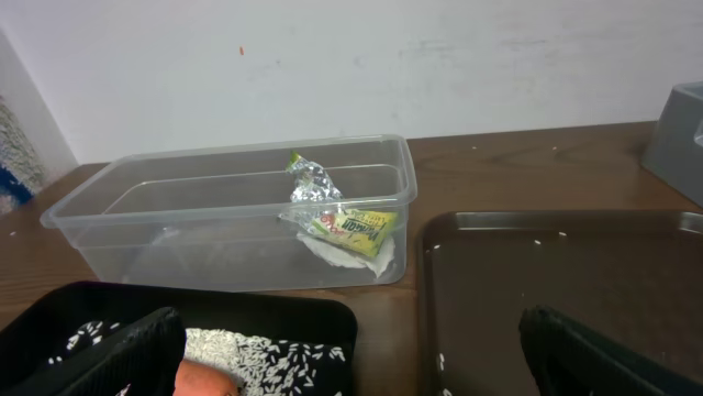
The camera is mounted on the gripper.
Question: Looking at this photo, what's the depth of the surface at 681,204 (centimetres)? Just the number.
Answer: 38.8

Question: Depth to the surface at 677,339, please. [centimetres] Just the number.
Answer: 25.3

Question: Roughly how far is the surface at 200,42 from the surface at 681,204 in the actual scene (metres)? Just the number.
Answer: 0.666

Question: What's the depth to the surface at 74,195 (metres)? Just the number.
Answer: 0.328

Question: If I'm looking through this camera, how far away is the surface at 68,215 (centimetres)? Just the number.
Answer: 31.4

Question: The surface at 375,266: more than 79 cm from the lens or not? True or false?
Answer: False

